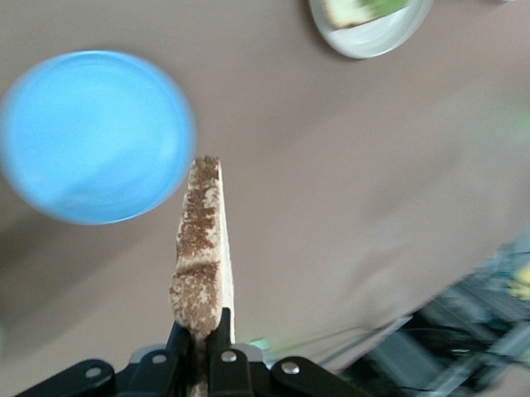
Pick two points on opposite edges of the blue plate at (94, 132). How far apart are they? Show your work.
Real span: about 19.7 cm
Opposite edges: (94, 51), (94, 223)
Span in the image = 223 - 51 = 172 px
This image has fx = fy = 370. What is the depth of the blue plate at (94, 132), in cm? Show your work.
Distance from the camera = focal length * real span / span in the image = 370 * 19.7 / 172 = 42.4 cm
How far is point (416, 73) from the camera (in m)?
0.581
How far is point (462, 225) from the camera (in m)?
0.798
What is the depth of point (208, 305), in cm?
13.1
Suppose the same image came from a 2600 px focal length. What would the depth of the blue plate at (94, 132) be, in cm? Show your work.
Distance from the camera = focal length * real span / span in the image = 2600 * 19.7 / 172 = 297.8 cm
